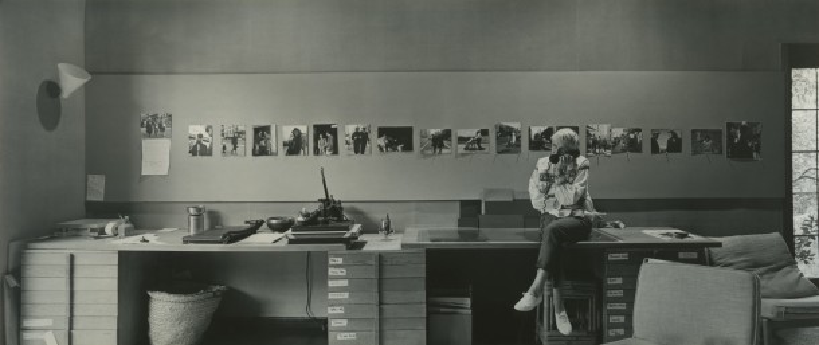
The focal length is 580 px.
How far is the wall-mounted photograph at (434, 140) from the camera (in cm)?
440.2
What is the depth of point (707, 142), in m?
4.41
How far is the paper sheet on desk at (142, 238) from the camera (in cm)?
385.2
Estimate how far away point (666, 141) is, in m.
4.41
